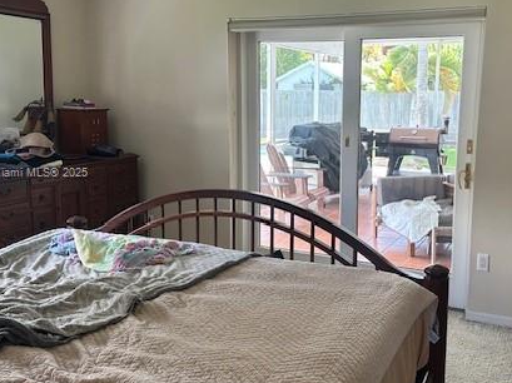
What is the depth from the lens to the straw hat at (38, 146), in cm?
372.1
